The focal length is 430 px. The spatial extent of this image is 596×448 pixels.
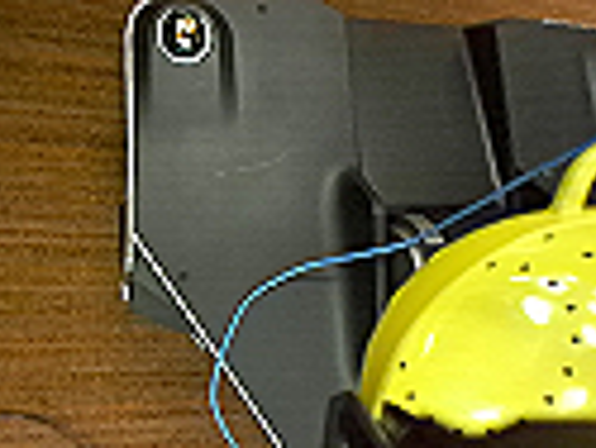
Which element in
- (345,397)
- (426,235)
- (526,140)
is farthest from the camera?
(526,140)

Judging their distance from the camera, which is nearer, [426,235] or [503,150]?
[426,235]

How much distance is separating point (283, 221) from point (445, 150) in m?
0.23

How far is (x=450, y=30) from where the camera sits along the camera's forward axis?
566 millimetres

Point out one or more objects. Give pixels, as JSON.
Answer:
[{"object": "yellow perforated bowl", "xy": [550, 321]}]

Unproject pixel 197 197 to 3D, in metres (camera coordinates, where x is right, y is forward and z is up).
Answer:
(-0.097, 0.414, 0.025)

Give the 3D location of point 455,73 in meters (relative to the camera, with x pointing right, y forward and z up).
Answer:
(0.198, 0.554, 0.190)

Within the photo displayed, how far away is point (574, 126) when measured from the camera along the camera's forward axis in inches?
21.38

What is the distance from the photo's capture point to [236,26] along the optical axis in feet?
1.47

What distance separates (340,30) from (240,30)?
110 millimetres

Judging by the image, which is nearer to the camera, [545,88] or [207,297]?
[207,297]

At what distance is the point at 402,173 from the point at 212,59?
245 millimetres

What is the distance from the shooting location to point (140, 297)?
402mm

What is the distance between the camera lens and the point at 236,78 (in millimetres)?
440

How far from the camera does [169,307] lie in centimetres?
40.2

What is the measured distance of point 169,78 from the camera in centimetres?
42.3

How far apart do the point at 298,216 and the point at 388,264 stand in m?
0.10

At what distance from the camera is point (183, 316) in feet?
1.32
